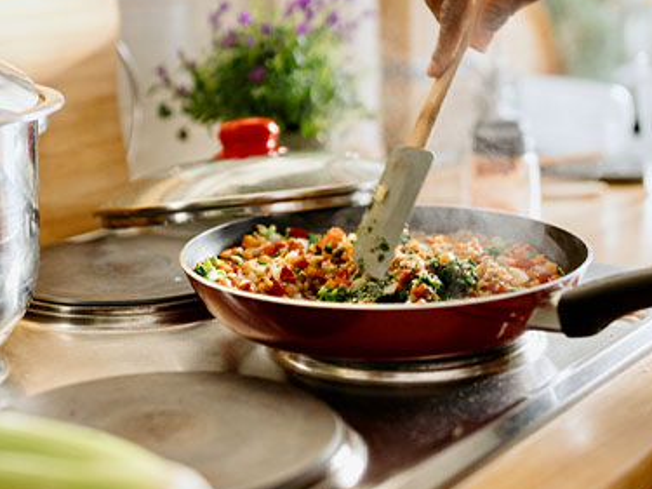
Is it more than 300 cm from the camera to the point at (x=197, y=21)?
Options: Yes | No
No
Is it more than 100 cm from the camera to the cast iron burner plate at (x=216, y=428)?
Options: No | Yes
No
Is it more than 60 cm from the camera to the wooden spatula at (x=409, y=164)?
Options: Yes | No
Yes
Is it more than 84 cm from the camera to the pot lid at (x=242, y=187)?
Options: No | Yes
Yes
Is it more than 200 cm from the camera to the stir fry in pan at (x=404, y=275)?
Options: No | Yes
No
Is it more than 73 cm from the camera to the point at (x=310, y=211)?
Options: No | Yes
Yes
